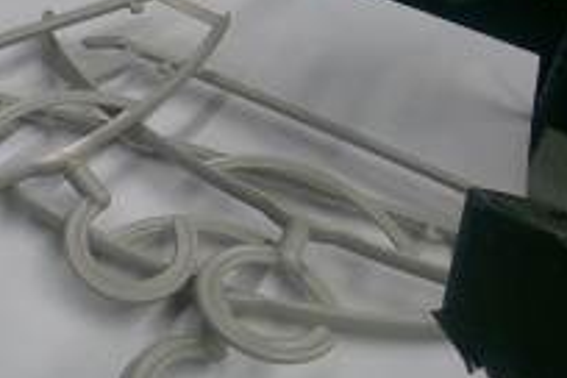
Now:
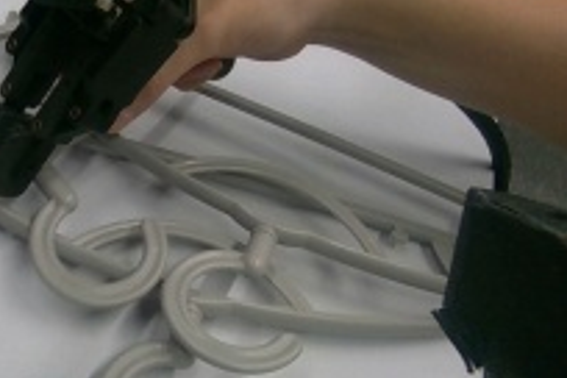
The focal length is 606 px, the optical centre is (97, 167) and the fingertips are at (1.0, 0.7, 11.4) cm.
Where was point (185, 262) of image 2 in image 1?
[218, 255]
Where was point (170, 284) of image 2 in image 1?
[203, 277]
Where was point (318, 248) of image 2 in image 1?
[350, 245]
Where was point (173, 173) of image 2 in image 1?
[206, 169]
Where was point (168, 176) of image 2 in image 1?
[200, 172]
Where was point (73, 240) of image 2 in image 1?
[108, 235]
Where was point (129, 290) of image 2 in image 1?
[160, 287]
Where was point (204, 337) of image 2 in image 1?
[238, 328]
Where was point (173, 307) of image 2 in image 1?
[207, 298]
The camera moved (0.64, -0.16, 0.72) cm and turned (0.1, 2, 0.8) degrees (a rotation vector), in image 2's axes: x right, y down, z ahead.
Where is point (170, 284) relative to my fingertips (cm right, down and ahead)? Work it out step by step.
Same point in image 1: (203, 277)
Lens distortion: small, but there's too little parallax to triangulate reliably
Depth ≈ 27.7 cm
Right of the camera = (x - centre x) × depth / focal length = (170 - 97) × 27.7 / 606 = 3.3 cm
Down from the camera = (y - centre y) × depth / focal length = (284 - 167) × 27.7 / 606 = 5.3 cm
From the fingertips = (right, down, depth) - fingertips = (3.3, 5.3, 27.7) - (1.0, 0.7, 11.4) = (2.3, 4.6, 16.3) cm
Between the fingers? no
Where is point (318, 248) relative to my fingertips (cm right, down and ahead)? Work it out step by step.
Same point in image 1: (350, 245)
Lens distortion: small
With the camera's turn undone = (350, 245) rotated by (-0.1, -2, -0.8) degrees = (327, 242)
Shift in x = 327 - 318 = 9 px, too small to triangulate
Depth ≈ 32.8 cm
Right of the camera = (x - centre x) × depth / focal length = (318 - 97) × 32.8 / 606 = 12.0 cm
Down from the camera = (y - centre y) × depth / focal length = (248 - 167) × 32.8 / 606 = 4.4 cm
From the fingertips = (right, down, depth) - fingertips = (12.0, 4.4, 32.8) - (1.0, 0.7, 11.4) = (11.0, 3.7, 21.4) cm
Between the fingers? no
